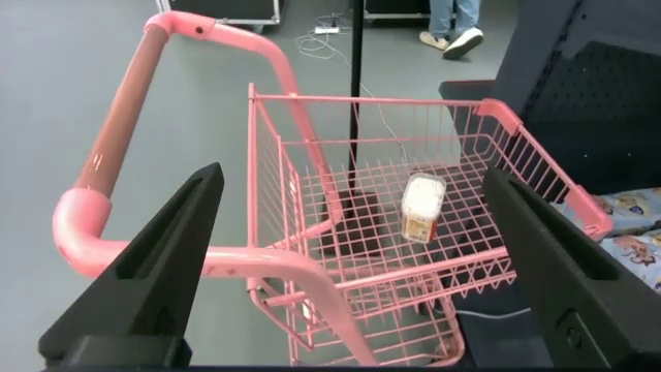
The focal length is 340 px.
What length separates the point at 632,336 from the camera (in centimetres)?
6.6

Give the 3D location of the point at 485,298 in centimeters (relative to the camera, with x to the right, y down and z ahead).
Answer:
(46.1, 31.4, 98.4)

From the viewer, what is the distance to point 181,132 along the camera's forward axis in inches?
64.97

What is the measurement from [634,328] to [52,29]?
126.02 inches

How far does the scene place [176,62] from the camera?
81.14 inches

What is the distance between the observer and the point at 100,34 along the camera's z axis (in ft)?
7.538

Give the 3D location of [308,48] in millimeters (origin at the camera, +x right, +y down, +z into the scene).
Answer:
(-129, -941, 2247)

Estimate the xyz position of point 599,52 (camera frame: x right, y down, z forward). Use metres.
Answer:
(0.443, -0.225, 0.548)

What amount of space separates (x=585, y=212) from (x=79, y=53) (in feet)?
8.809

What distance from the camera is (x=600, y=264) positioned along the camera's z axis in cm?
8.5

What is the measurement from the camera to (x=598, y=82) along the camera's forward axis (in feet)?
1.944

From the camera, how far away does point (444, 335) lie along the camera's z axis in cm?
95.3

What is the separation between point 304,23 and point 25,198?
2.000 m

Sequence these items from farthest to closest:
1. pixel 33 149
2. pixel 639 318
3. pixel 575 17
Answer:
pixel 33 149
pixel 575 17
pixel 639 318

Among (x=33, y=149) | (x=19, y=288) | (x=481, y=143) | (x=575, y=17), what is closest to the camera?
(x=575, y=17)

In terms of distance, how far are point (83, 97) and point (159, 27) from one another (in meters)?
1.743

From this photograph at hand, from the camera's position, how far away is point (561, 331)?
0.085 metres

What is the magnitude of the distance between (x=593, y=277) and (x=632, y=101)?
30.41 inches

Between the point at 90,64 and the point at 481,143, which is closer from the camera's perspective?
the point at 481,143

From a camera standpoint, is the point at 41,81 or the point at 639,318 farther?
the point at 41,81

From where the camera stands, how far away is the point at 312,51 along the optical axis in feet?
7.271

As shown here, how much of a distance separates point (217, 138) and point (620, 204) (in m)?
1.495

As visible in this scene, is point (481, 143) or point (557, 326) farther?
point (481, 143)
